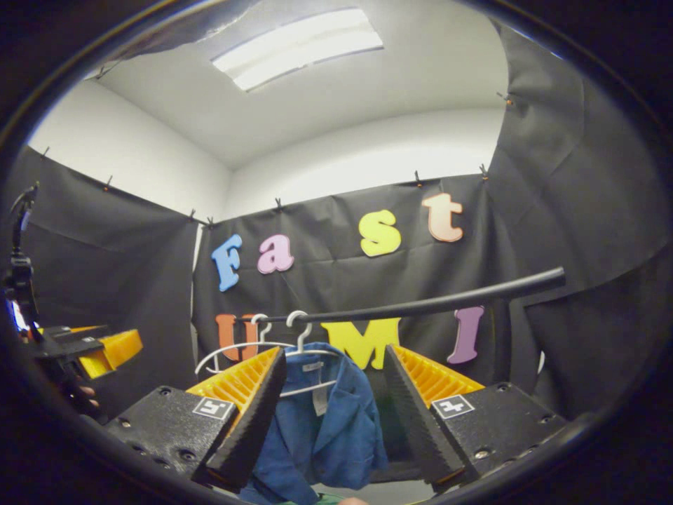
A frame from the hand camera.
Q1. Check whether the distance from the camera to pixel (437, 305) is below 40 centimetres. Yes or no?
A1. yes

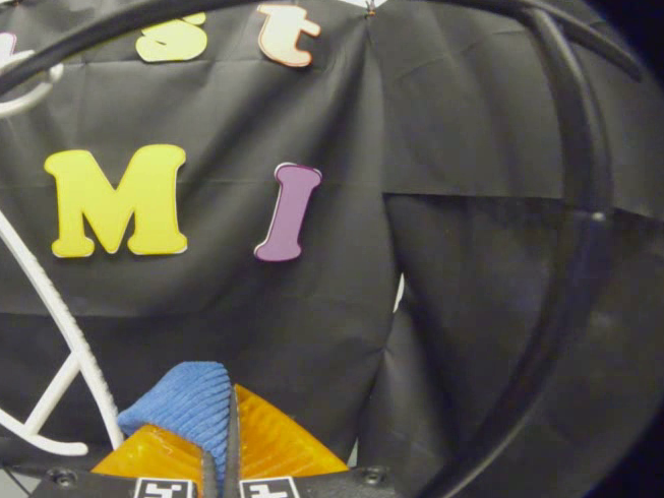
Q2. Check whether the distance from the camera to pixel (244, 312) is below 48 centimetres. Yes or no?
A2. no

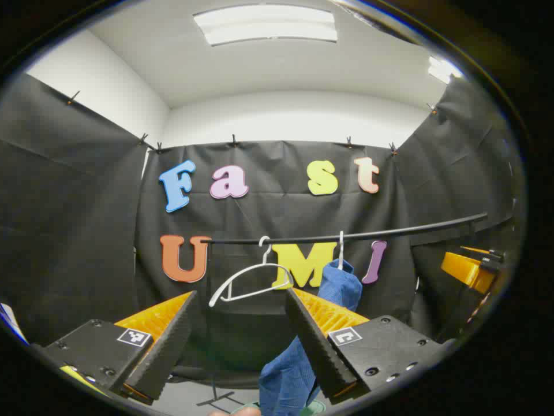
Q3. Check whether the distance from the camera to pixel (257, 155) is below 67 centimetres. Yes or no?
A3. no

